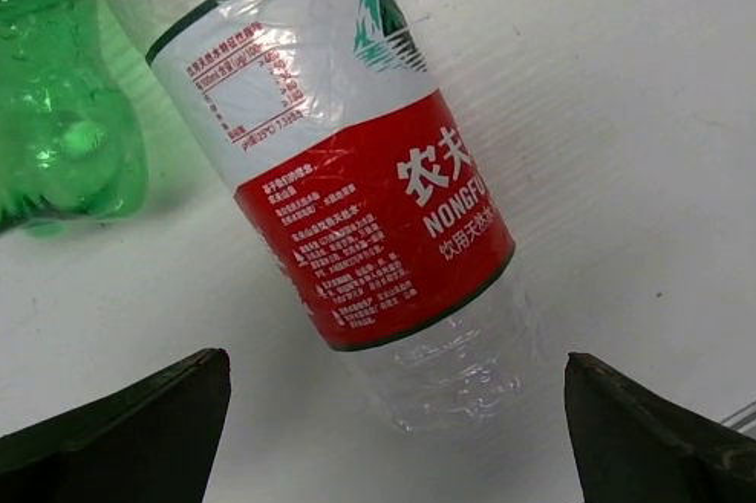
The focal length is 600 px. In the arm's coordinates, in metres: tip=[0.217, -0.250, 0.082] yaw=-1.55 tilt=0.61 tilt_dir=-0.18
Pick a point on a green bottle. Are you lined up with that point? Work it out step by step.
Green bottle: pixel (40, 147)
Going straight down, the gripper lands at: (390, 350)
Error right in the picture ~ -0.080 m
Error up in the picture ~ 0.053 m
Picture right, in the arm's axes = (cos(yaw), sin(yaw)) = (cos(-1.55), sin(-1.55)) = (0.021, -1.000)
Picture up, in the arm's axes = (-sin(yaw), cos(yaw)) = (1.000, 0.021)
Move = error right * picture right + error up * picture up = -0.080 * (0.021, -1.000) + 0.053 * (1.000, 0.021) = (0.051, 0.081) m
Goal = tip + move = (0.217, -0.250) + (0.051, 0.081) = (0.268, -0.169) m
Length of the move = sqrt(0.051**2 + 0.081**2) = 0.096 m
Lined up (within 0.02 m)? 0.096 >= 0.02, so no
